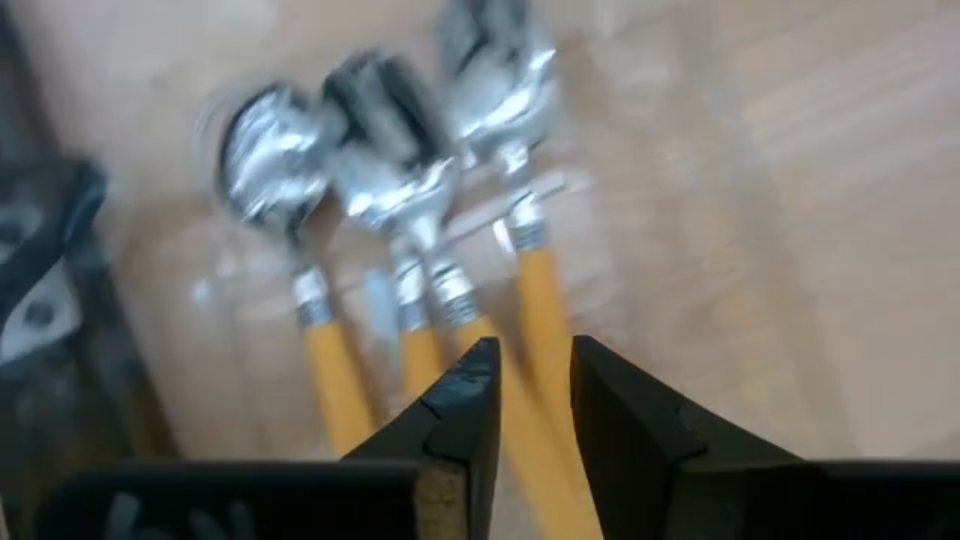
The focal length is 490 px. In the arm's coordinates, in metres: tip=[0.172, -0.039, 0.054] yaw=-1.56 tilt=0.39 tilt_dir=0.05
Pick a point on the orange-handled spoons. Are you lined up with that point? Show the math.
Orange-handled spoons: pixel (399, 179)
Spot straight below the gripper: (515, 333)
Gap right in the image ≈ -0.042 m
Gap up in the image ≈ 0.057 m
Image right, in the arm's axes = (cos(yaw), sin(yaw)) = (cos(-1.56), sin(-1.56)) = (0.011, -1.000)
Image up, in the arm's axes = (-sin(yaw), cos(yaw)) = (1.000, 0.011)
Move = gap right · image right + gap up · image up = -0.042 · (0.011, -1.000) + 0.057 · (1.000, 0.011) = (0.057, 0.043) m
Target = tip + move = (0.172, -0.039) + (0.057, 0.043) = (0.229, 0.004) m
Distance to move = √(0.057² + 0.043²) = 0.071 m
Lined up (within 0.02 m)? 0.071 ≥ 0.02, so no
